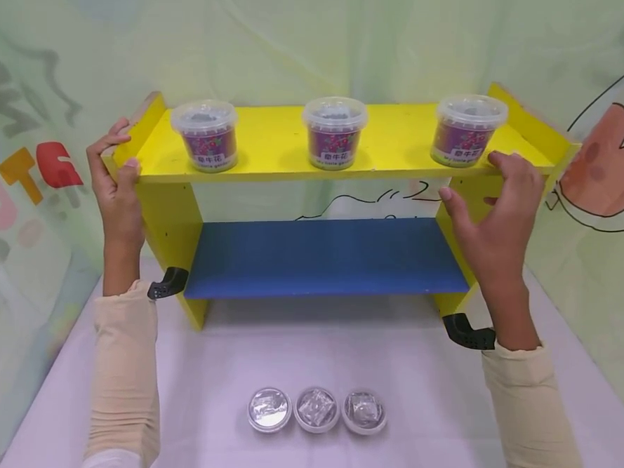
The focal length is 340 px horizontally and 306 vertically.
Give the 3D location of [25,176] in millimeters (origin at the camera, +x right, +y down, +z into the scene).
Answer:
(-479, -107, 540)

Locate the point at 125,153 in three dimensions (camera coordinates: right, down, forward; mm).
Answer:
(-215, -103, 380)

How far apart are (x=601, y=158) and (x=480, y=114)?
17.54 inches

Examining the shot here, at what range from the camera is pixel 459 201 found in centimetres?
37.2

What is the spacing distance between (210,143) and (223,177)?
0.052m

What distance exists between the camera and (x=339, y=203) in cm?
73.1

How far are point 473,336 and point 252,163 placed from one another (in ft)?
1.091

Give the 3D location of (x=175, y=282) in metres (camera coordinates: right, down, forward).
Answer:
(-0.166, 0.066, 0.399)

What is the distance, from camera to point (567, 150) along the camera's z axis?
1.224ft

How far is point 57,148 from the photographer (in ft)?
1.914

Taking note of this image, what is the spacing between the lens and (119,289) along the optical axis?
1.226 ft

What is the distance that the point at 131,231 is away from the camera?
37.9 cm

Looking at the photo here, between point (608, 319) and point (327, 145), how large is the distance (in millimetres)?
627

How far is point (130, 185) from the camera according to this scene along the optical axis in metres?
0.359

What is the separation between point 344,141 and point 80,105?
418 millimetres

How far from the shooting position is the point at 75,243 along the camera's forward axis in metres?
0.663

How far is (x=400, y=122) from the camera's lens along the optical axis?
1.582 ft
